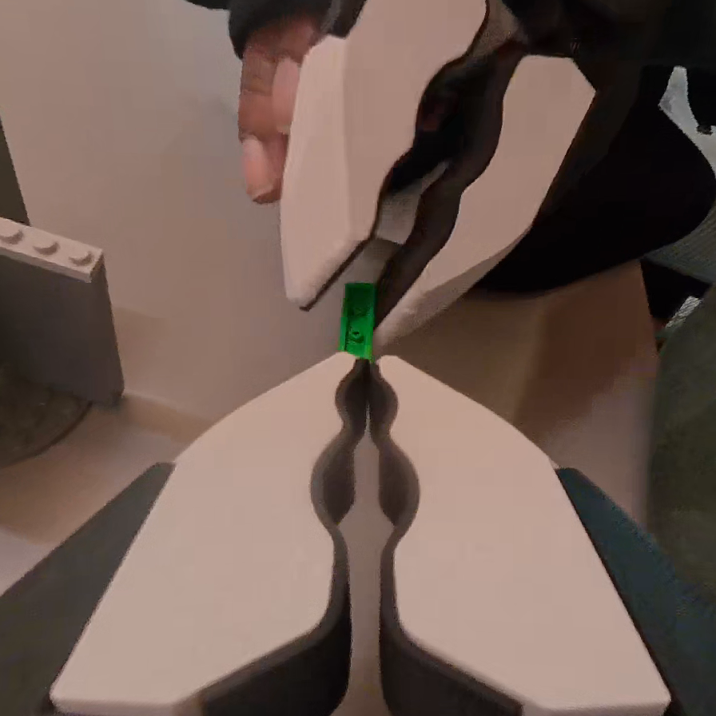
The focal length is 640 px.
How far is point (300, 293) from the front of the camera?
5.87 inches

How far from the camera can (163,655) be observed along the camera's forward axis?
0.065 meters

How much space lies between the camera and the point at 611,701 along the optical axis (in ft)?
0.200

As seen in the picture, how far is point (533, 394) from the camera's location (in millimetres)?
245

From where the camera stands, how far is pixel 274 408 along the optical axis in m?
0.107

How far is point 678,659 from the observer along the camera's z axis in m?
0.065

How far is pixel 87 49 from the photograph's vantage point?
0.990 ft

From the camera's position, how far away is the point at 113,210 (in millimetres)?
251

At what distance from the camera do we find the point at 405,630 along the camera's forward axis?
6.8 centimetres
